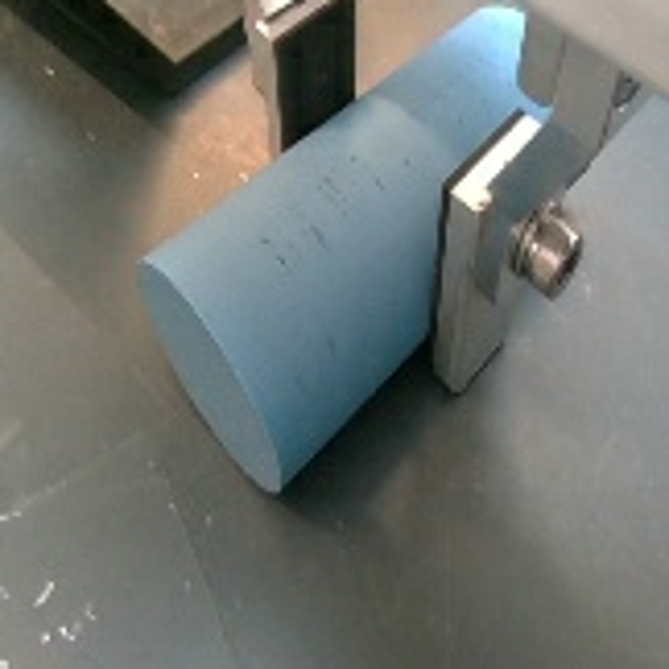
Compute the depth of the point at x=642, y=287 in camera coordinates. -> 152mm
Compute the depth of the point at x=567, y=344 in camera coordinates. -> 143mm
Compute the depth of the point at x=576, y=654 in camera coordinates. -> 108mm
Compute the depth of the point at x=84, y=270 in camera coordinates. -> 155mm
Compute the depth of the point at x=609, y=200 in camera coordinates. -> 168mm
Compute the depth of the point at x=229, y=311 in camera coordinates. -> 114mm
